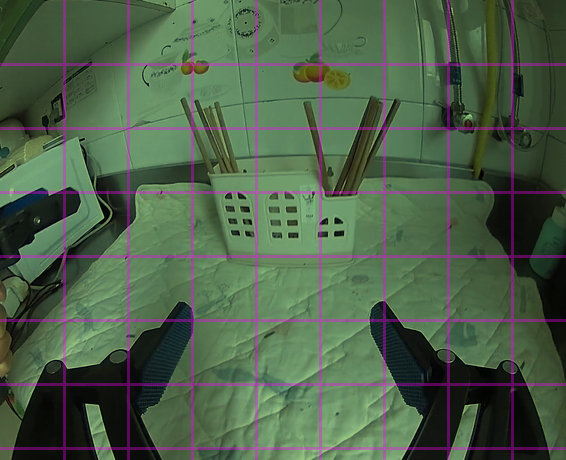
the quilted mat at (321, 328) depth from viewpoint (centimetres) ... 27.1
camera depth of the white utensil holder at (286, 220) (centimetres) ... 33.5
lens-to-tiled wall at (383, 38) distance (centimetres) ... 32.0
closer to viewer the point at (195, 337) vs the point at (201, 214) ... point at (195, 337)
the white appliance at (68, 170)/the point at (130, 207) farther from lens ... point at (130, 207)
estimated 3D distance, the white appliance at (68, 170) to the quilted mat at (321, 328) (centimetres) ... 64.7
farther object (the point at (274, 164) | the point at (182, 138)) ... point at (182, 138)
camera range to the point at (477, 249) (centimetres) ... 35.0
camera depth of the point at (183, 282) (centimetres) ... 35.4
